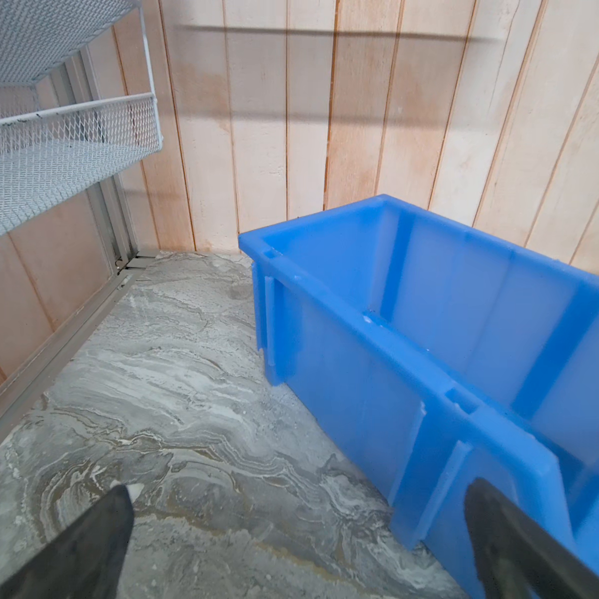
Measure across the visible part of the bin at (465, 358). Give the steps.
Real size ≈ 18.2 cm
Opposite edges: (392, 512), (497, 239)
Apparent size = √((497 − 392)² + (512 − 239)²) = 292 px
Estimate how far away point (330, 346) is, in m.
0.202
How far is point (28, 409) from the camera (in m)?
0.256
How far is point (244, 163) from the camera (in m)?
0.430
